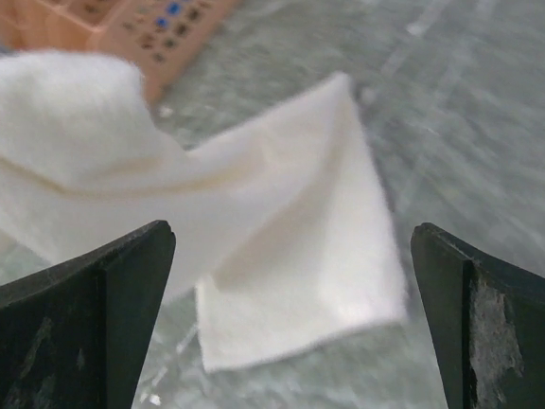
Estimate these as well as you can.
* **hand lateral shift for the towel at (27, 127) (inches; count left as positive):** +3.9
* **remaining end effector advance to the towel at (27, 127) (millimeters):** 31
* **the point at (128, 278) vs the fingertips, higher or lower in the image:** lower
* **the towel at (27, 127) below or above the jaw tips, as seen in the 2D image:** above
